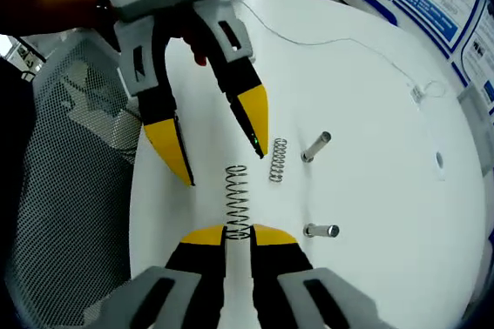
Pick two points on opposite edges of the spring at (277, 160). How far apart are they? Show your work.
Real size ~ 5.2 cm
Opposite edges: (275, 181), (281, 139)
Apparent size = sqrt((281 - 275)**2 + (181 - 139)**2) = 42 px
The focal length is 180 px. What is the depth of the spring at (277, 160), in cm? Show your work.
Distance from the camera = focal length * real size / apparent size = 180 * 5.2 / 42 = 22.3 cm
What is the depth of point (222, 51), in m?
0.114
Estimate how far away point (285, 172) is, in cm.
21.6
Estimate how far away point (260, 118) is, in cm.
12.2
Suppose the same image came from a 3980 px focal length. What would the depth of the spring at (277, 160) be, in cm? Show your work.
Distance from the camera = focal length * real size / apparent size = 3980 * 5.2 / 42 = 492.8 cm
